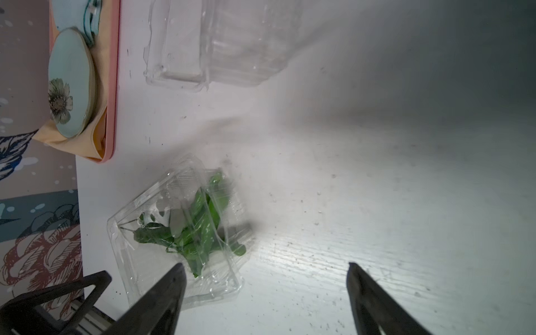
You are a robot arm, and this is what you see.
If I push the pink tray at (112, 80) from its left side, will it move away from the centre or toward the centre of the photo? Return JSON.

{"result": "toward the centre"}

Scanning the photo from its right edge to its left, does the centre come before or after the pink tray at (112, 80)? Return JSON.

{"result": "before"}

